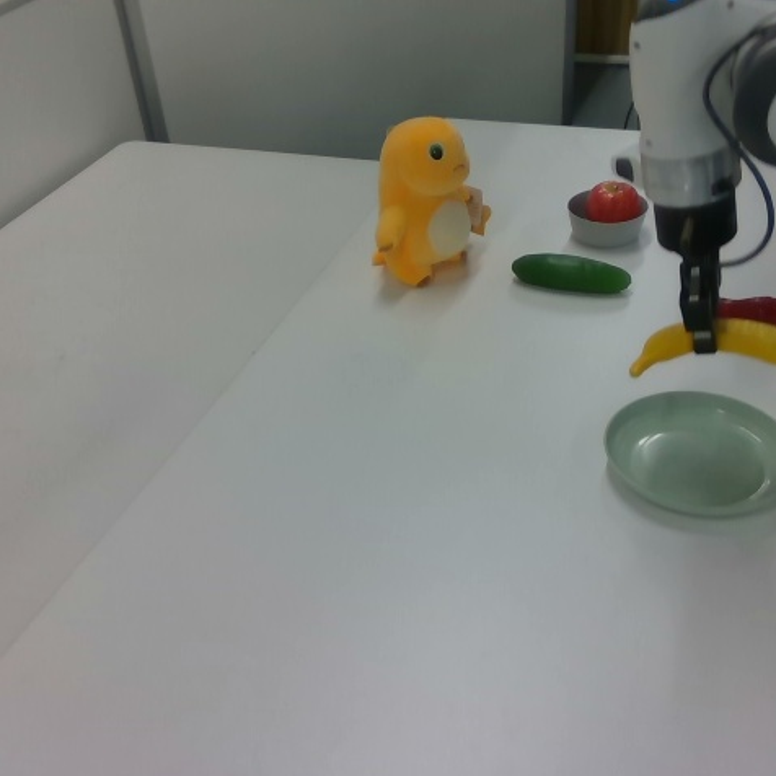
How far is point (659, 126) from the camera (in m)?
0.88
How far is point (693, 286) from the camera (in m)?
0.95
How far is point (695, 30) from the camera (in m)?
0.82
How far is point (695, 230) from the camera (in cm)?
93.0
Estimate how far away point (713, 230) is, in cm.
92.9
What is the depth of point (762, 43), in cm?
80.6
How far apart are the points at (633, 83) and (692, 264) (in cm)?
18.3
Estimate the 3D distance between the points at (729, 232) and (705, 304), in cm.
7.1
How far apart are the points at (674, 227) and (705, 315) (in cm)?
9.1
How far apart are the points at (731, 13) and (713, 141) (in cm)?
10.5
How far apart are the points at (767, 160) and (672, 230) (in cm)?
14.5
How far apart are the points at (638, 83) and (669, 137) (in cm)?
5.5
